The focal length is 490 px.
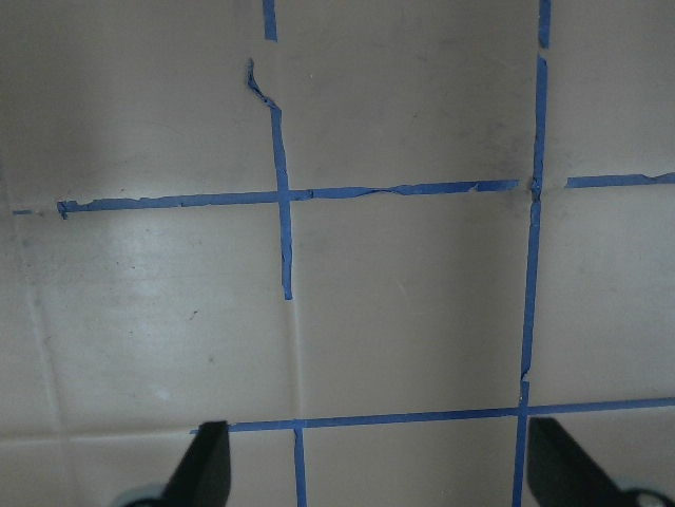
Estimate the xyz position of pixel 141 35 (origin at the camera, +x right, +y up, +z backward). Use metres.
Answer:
(-0.172, 0.182, -0.413)

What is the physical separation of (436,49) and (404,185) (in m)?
0.12

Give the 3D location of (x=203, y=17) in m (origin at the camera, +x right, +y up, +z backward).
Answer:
(-0.119, 0.196, -0.411)

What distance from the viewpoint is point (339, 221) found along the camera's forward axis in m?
0.46

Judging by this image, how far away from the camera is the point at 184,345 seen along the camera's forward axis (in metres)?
0.48

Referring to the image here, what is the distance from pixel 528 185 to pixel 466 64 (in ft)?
0.41

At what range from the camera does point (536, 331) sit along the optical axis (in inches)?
19.29

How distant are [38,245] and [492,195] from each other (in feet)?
1.40

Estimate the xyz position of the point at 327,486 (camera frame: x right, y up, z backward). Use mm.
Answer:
(-18, -255, -526)

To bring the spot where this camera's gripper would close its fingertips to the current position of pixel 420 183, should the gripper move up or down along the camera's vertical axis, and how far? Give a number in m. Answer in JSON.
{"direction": "up", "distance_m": 0.122}

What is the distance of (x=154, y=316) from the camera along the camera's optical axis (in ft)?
1.55

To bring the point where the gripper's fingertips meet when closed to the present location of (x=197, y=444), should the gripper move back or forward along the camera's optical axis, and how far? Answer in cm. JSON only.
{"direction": "back", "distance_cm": 3.1}

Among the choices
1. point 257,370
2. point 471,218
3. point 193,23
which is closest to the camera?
point 193,23

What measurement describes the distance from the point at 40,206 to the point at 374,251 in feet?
1.02

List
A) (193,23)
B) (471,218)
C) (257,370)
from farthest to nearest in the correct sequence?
1. (257,370)
2. (471,218)
3. (193,23)

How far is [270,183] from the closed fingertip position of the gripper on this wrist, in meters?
0.32

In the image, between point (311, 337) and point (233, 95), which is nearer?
point (233, 95)

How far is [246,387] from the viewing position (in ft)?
1.62

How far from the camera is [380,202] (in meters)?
0.45

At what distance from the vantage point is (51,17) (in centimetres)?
40.7

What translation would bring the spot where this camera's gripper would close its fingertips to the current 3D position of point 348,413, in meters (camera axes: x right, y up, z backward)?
(-0.006, -0.109, -0.346)

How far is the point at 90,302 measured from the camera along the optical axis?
1.536 feet

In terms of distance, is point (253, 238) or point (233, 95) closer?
point (233, 95)

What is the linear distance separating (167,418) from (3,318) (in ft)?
0.61

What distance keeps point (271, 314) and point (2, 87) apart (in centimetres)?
30.9

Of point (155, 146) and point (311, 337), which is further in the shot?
point (311, 337)

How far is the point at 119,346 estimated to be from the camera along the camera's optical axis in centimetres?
48.0
